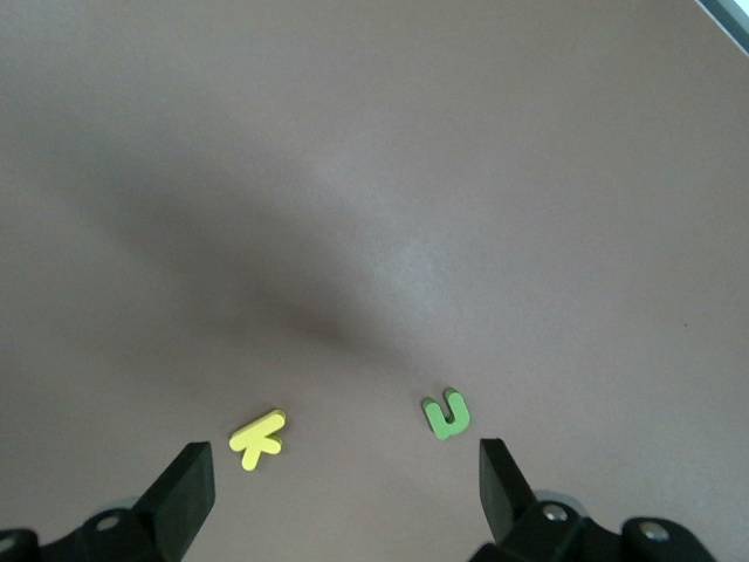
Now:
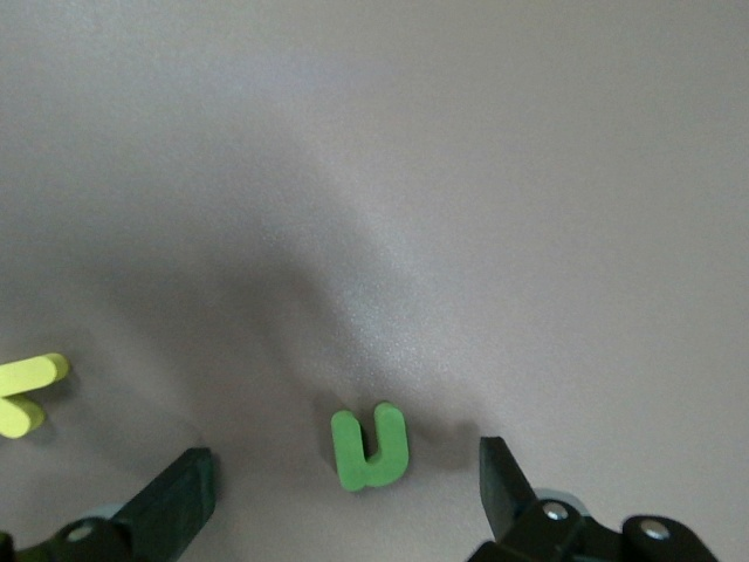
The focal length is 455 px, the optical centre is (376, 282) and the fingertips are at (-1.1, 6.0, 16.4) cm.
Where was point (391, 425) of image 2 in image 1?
[456, 401]
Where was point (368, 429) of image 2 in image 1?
[444, 405]
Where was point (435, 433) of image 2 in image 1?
[482, 399]
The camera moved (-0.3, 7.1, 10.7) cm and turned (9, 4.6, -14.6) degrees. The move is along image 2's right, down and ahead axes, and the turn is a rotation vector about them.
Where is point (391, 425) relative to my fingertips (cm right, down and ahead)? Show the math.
In image 1: (456, 401)
Lens distortion: small
Without the rotation = (456, 401) rotated by (-9, -4.6, 14.6) degrees = (379, 492)
Disparity in y = 492 − 425 = 67 px
Pixels from centre = 492 − 282 = 210 px
Depth = (focal length × move down − pixels from centre × move ahead) / disparity = (455 × 7.1 − 210 × 10.7) / 67 = (3230.5 − 2247) / 67 = 983.5 / 67 = 14.7 cm
Right of the camera = (x − centre x) × depth / focal length = (391 − 376) × 14.7 / 455 = 0.5 cm
Down from the camera = (y − centre y) × depth / focal length = (425 − 282) × 14.7 / 455 = 4.6 cm
Offset = (right, down, depth) − fingertips = (0.5, 4.6, 14.7) − (-1.1, 6.0, 16.4) = (1.6, -1.4, -1.7) cm
Between the fingers? maybe
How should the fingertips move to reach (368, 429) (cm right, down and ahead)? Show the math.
In image 1: (444, 405)
Lens distortion: small
Without the rotation = (444, 405) rotated by (-9, -4.6, 14.6) degrees = (366, 494)
Disparity in y = 494 − 429 = 65 px
Pixels from centre = 494 − 282 = 212 px
Depth = (focal length × move down − pixels from centre × move ahead) / disparity = (455 × 7.1 − 212 × 10.7) / 65 = (3230.5 − 2268.4) / 65 = 962.1 / 65 = 14.8 cm
Right of the camera = (x − centre x) × depth / focal length = (368 − 376) × 14.8 / 455 = -0.3 cm
Down from the camera = (y − centre y) × depth / focal length = (429 − 282) × 14.8 / 455 = 4.8 cm
Offset = (right, down, depth) − fingertips = (-0.3, 4.8, 14.8) − (-1.1, 6.0, 16.4) = (0.8, -1.2, -1.6) cm
Between the fingers? maybe
